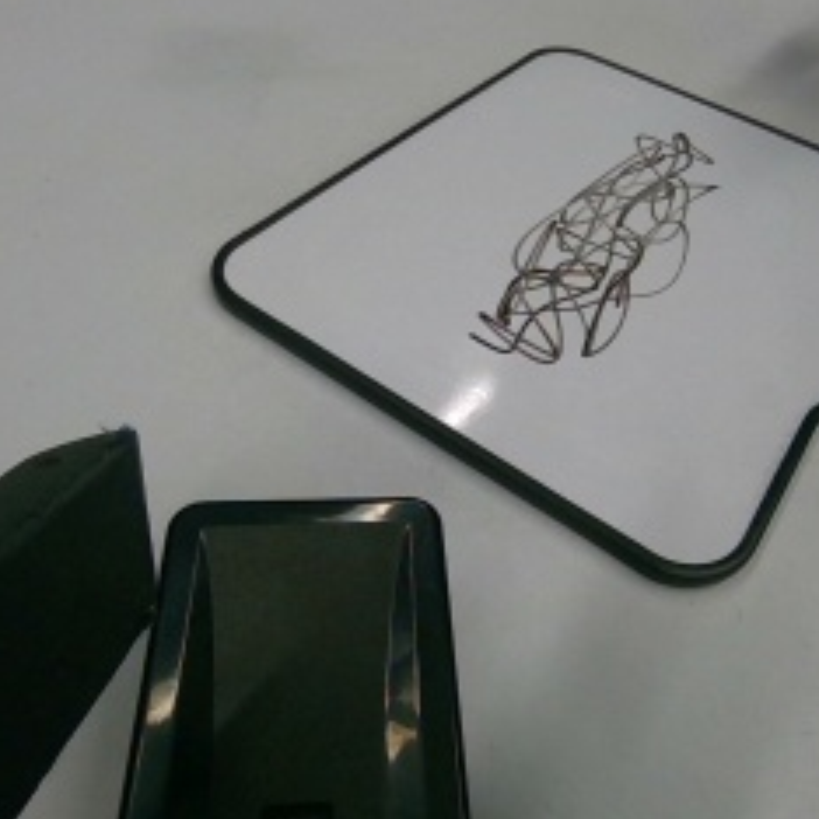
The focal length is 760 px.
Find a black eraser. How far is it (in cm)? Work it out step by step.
Pixel: (295, 670)
Edge pixels: (148, 661), (453, 661)
Apparent size = 453 − 148 = 305 px
Physical size ≈ 4.7 cm
Depth = focal length × physical size / apparent size = 760 × 4.7 / 305 = 11.7 cm
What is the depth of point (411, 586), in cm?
12.9
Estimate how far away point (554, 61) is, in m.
0.319
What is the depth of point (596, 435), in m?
0.189
